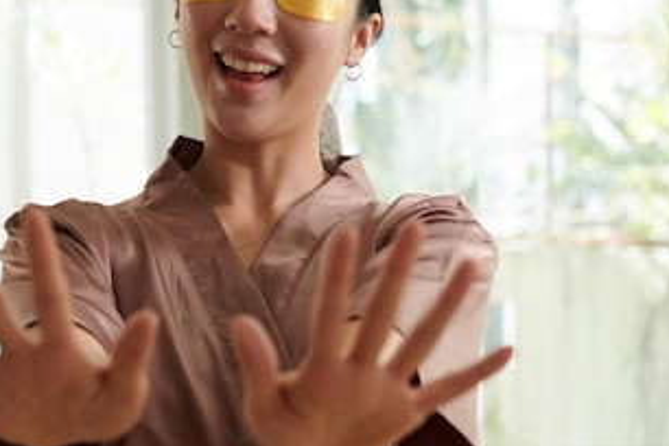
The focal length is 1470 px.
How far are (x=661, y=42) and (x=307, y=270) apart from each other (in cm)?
229

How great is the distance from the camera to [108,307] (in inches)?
50.0

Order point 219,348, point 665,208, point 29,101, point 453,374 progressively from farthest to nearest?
point 29,101 > point 665,208 > point 219,348 > point 453,374

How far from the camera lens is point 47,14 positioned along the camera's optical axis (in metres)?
4.40

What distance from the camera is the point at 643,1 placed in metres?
3.46

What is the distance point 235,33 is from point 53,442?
1.77 feet

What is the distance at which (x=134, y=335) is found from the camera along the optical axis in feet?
2.75

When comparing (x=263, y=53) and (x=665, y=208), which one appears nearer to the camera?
(x=263, y=53)

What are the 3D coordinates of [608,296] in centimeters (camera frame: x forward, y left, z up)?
(348, -64, -17)

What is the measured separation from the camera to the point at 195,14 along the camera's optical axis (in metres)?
1.39

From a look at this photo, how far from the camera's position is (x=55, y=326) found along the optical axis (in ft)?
2.86

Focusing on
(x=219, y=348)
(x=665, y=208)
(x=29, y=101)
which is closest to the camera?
(x=219, y=348)

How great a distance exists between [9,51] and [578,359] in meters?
1.93

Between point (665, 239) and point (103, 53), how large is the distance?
6.16ft

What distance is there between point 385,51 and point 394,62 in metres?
0.04

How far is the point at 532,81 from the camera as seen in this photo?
3.63 metres

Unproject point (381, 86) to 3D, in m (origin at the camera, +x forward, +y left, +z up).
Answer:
(3.87, -0.12, 0.35)

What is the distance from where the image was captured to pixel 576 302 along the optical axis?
139 inches

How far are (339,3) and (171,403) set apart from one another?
0.42 metres

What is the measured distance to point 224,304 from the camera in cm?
131

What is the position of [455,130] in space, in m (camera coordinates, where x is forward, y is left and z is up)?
(3.74, -0.30, 0.23)

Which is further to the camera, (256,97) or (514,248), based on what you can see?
(514,248)

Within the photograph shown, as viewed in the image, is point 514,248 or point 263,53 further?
point 514,248
